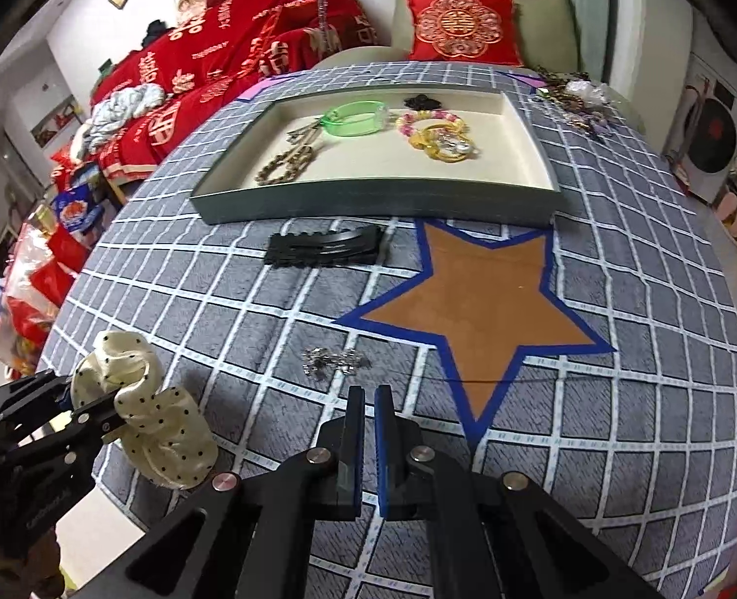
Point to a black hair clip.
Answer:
(325, 248)

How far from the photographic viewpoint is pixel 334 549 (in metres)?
0.11

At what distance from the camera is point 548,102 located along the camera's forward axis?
318 millimetres

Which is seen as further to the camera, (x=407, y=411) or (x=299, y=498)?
(x=407, y=411)

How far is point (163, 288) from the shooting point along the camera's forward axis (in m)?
0.22

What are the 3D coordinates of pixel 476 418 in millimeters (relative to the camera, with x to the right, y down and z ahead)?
(53, 58, 133)

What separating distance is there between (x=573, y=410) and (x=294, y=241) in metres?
0.20

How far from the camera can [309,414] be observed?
0.480 ft

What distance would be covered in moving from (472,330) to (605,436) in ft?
0.33

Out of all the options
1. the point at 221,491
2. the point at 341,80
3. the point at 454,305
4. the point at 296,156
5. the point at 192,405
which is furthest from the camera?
the point at 341,80

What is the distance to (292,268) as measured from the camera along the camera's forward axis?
0.20 meters

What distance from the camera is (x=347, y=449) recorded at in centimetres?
8.2

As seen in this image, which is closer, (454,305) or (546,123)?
(454,305)

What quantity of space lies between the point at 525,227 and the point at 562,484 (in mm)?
167

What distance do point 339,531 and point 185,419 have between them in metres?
0.09

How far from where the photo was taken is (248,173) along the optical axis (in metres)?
0.28

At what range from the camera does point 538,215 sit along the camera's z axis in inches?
7.13

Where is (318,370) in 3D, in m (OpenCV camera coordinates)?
(-0.027, 0.038, 0.159)
